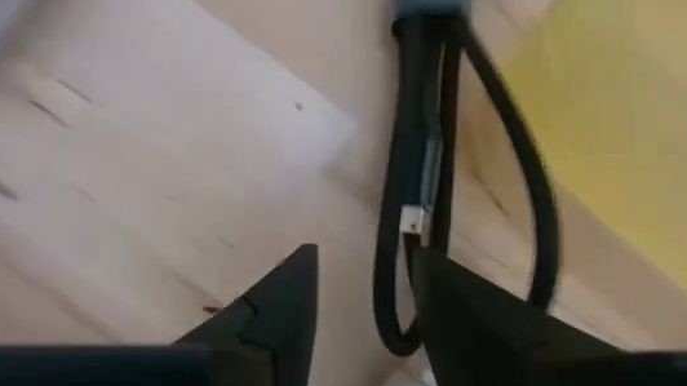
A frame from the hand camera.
Operator: How far is pixel <442, 84> from me, looking through this camera, in centimetres? A rough figure will do.
Robot: 12cm
Operator: From this vantage point, how far off is pixel <13, 306>, in centimetres? A rough figure will do.
Robot: 12cm
Operator: what is distance between pixel <138, 342> and pixel <94, 196>
[centimetres] A rough figure will do.
Robot: 5cm
Operator: Is pixel <138, 342> more distant from the camera than 6cm? Answer yes or no.
Robot: yes
Operator: what depth is pixel <187, 150> at
[centimetres] A rough figure will do.
Robot: 13cm
Operator: how far pixel <340, 372> from pixel <442, 84>
[centimetres] A rough figure will do.
Robot: 9cm
